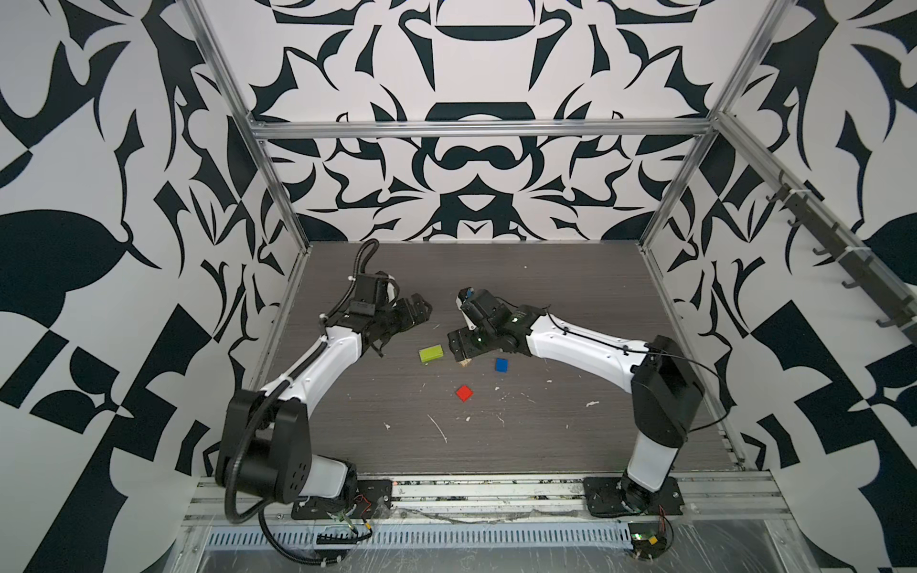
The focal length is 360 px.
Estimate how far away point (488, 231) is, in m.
1.250
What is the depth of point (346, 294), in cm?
69.5
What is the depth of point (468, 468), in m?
0.796
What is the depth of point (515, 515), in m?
0.735
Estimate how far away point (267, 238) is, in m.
1.075
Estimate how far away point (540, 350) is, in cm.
60.2
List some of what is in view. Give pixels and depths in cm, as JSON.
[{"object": "dark blue cube block", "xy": [503, 365], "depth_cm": 94.9}, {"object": "aluminium corner frame post", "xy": [291, 213], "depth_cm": 116.8}, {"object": "white slotted cable duct", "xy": [532, 534], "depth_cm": 71.6}, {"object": "aluminium base rail", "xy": [424, 498], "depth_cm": 76.5}, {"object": "small red cube block", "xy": [464, 393], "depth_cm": 89.6}]
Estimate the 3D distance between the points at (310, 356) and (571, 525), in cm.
61.6
